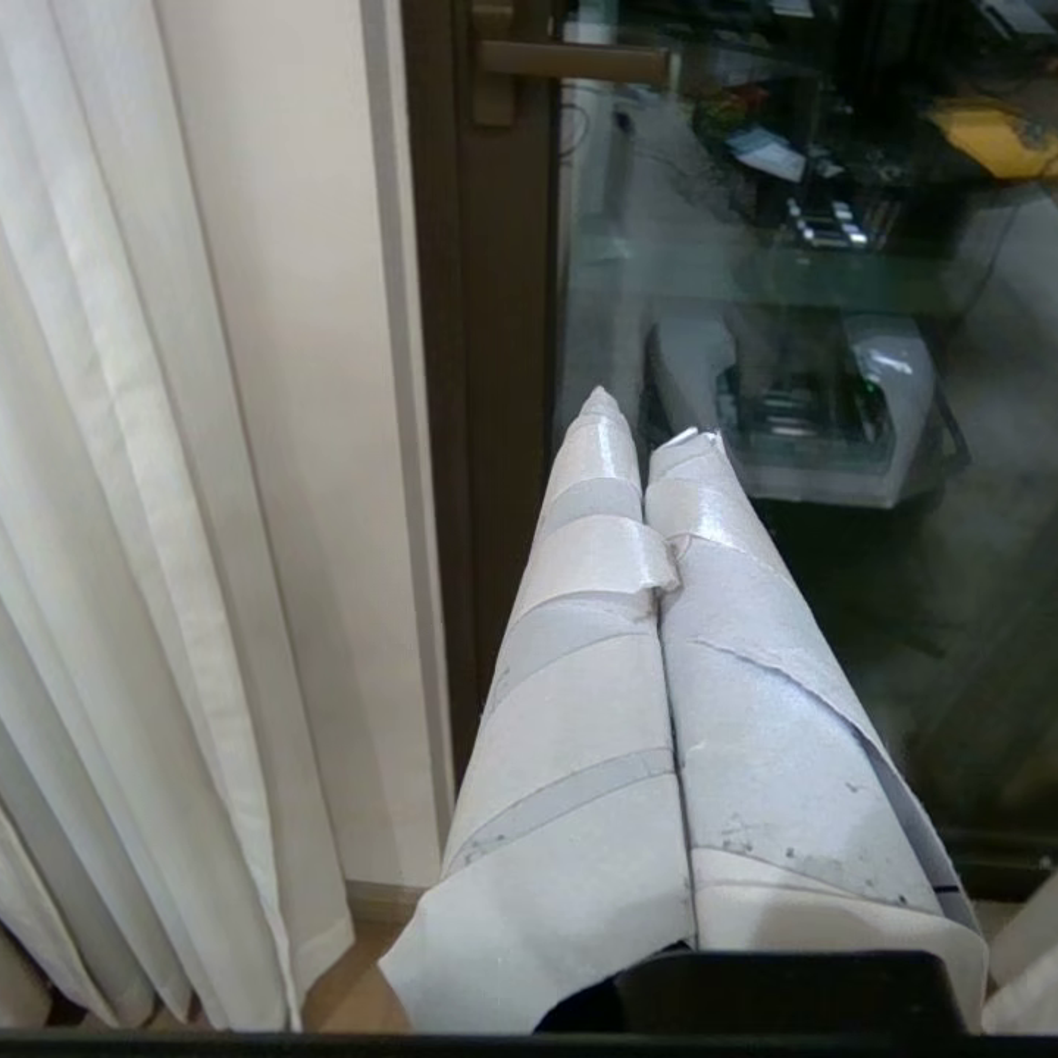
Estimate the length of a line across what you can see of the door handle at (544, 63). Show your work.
Real size ≈ 11.7 cm
Edges: (473, 63), (667, 63)
Apparent size = 667 - 473 = 194 px
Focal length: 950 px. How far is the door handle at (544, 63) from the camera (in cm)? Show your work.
Depth = focal length × real size / apparent size = 950 × 11.7 / 194 = 57.3 cm
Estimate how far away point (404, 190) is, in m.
0.650
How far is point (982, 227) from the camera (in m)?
0.692
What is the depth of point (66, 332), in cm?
52.5
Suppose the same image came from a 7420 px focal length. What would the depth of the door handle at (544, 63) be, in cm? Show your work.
Depth = focal length × real size / apparent size = 7420 × 11.7 / 194 = 447.5 cm
